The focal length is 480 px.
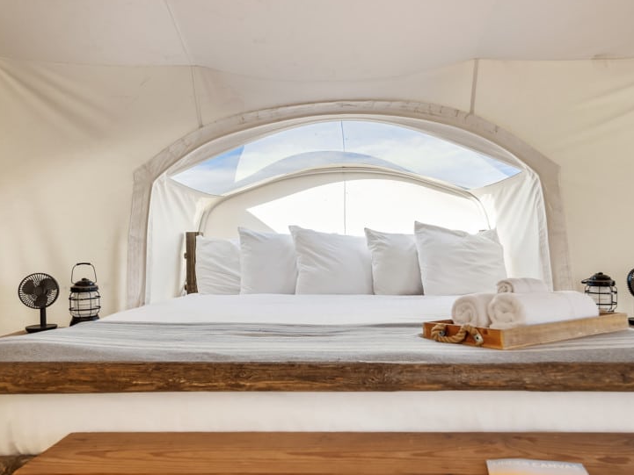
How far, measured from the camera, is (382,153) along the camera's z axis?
11.0ft

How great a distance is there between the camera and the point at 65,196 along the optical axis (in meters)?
2.70

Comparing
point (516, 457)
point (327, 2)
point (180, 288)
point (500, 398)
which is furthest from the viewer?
point (180, 288)

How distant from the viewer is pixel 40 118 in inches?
106

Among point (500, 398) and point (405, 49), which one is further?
point (405, 49)

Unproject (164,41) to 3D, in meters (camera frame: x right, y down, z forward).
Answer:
(-0.79, -1.02, 2.54)

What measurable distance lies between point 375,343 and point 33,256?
7.10ft

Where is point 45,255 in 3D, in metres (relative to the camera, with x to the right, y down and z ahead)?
(-1.48, 0.10, 2.68)

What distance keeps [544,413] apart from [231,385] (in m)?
0.73

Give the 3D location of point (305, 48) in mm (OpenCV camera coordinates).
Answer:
(-58, -989, 2529)

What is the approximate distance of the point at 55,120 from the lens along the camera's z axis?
8.85ft

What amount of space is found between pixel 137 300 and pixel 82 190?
0.69 meters

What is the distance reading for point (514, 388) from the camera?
3.65 feet

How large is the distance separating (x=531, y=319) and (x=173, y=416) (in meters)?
0.95

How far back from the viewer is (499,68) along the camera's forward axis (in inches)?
104

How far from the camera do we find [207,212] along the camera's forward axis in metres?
3.61

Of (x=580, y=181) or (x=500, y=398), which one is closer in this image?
(x=500, y=398)

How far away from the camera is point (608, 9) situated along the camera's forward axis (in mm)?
2242

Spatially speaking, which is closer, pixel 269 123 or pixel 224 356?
pixel 224 356

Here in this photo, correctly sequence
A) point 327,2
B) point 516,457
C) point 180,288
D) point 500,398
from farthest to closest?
point 180,288 → point 327,2 → point 500,398 → point 516,457

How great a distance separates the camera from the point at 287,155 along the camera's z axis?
11.0 feet

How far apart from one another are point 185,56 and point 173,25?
24cm

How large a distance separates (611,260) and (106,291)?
273cm
